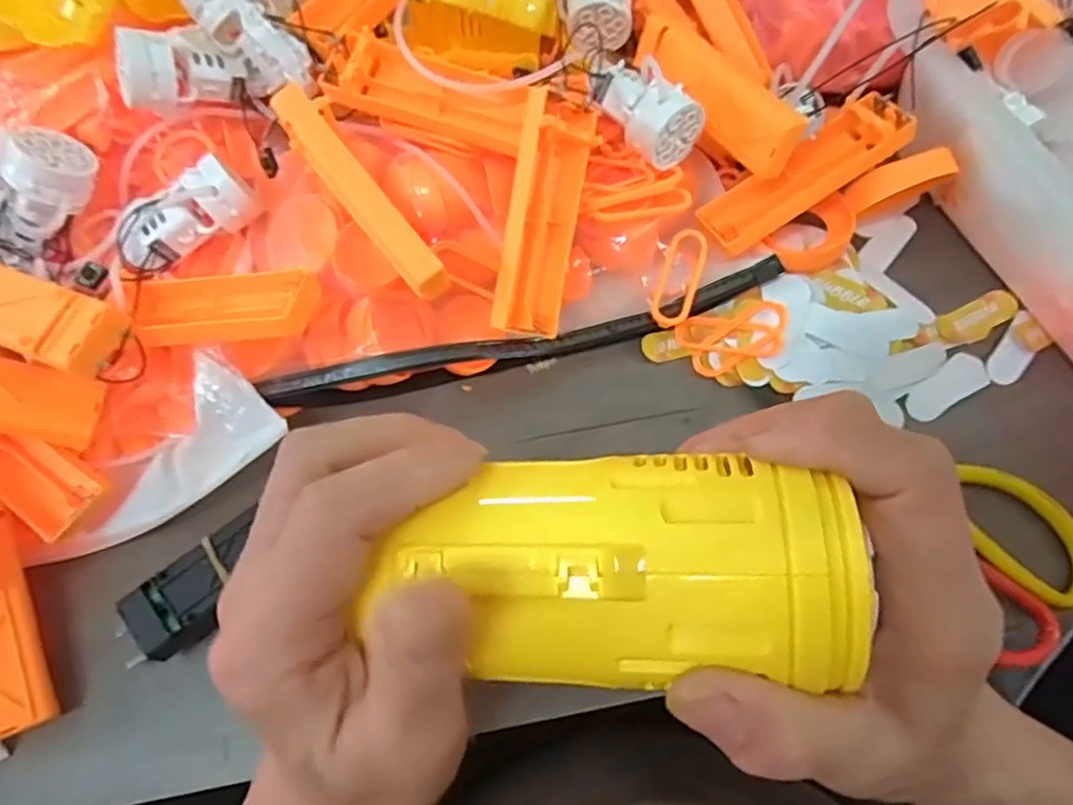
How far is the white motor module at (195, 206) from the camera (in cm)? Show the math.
Edges: (119, 258), (242, 179)
True size ≈ 7.1 cm
Apparent size = √((242 − 119)² + (258 − 179)²) = 146 px
Focal length ≈ 640 px
Distance = focal length × true size / apparent size = 640 × 7.1 / 146 = 31.1 cm
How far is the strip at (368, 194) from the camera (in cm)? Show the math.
Edges: (278, 92), (439, 295)
True size ≈ 11.9 cm
Apparent size = √((439 − 278)² + (295 − 92)²) = 259 px
Distance = focal length × true size / apparent size = 640 × 11.9 / 259 = 29.4 cm
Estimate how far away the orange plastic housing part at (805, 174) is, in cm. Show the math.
Edges: (709, 235), (900, 108)
True size ≈ 12.3 cm
Apparent size = √((900 − 709)² + (235 − 108)²) = 229 px
Distance = focal length × true size / apparent size = 640 × 12.3 / 229 = 34.4 cm
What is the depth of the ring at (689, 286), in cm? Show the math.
Edges: (694, 228), (664, 329)
True size ≈ 5.6 cm
Apparent size = √((694 − 664)² + (329 − 228)²) = 105 px
Distance = focal length × true size / apparent size = 640 × 5.6 / 105 = 34.1 cm
